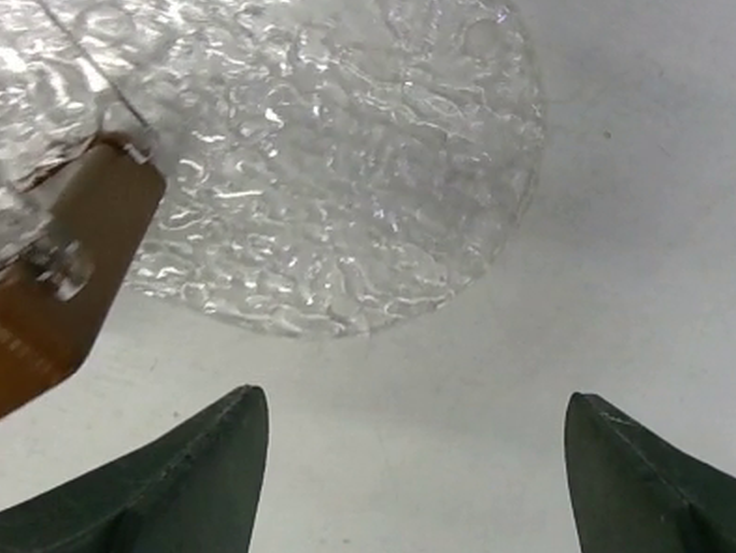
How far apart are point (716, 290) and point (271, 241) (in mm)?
135

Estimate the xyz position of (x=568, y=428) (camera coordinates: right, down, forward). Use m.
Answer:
(0.040, 0.031, 0.144)

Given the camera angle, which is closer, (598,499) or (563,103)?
(598,499)

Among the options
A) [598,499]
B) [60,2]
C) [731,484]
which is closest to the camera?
[731,484]

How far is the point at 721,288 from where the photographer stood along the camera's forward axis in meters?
0.218

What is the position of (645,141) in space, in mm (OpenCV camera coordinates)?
(74, -36, 193)

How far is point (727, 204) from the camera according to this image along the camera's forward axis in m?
0.204

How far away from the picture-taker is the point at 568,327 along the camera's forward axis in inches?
8.82

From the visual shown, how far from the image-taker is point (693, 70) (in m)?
0.184

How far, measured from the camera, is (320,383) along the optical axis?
0.232 m

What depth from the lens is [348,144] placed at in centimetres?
19.2

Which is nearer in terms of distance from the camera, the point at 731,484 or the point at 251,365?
the point at 731,484

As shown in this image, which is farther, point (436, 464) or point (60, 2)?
point (436, 464)

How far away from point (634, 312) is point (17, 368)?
0.171m

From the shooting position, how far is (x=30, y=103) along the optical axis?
0.600ft

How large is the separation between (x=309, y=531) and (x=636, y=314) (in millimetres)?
140

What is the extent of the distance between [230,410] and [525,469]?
157mm

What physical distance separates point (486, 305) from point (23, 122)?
0.131m

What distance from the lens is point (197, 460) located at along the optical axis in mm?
105

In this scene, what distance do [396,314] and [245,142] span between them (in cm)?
6.6

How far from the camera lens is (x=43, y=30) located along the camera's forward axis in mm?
174

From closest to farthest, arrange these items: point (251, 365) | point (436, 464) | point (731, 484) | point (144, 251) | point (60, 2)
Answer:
point (731, 484)
point (60, 2)
point (144, 251)
point (251, 365)
point (436, 464)

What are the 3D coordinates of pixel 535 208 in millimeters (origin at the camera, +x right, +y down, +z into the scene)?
(47, -19, 203)
